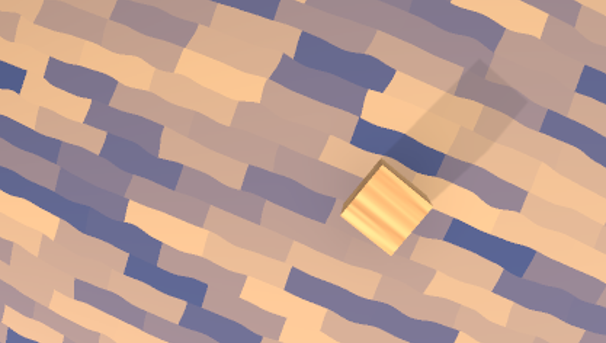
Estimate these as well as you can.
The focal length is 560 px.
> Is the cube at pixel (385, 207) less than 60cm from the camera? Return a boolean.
True
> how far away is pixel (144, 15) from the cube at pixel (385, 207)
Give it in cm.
distance from the cube at pixel (385, 207) to pixel (144, 15) is roughly 19.5cm
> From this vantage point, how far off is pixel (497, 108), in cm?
In this image, the depth of pixel (497, 108) is roughly 32.3cm.
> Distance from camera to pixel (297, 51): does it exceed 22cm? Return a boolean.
True
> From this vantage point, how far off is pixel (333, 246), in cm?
The range from the camera to pixel (333, 246) is 34.7cm.
